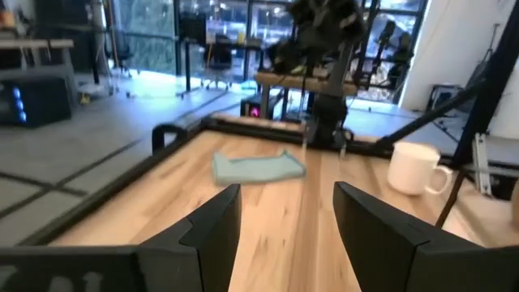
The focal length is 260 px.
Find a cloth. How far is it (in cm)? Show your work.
Location: (262, 169)
Opposite edges: (212, 168), (304, 166)
Apparent size = sqrt((304 - 212)^2 + (168 - 166)^2) = 92 px
Physical size: about 20.7 cm
Depth = focal length * physical size / apparent size = 260 * 20.7 / 92 = 58.5 cm
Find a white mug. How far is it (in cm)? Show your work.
Location: (415, 158)
Opposite edges: (417, 194), (423, 144)
Apparent size = sqrt((423 - 417)^2 + (194 - 144)^2) = 50 px
Physical size: about 11.2 cm
Depth = focal length * physical size / apparent size = 260 * 11.2 / 50 = 58.2 cm
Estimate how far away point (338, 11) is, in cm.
42.5
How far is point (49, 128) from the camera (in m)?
2.635
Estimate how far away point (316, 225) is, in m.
0.445
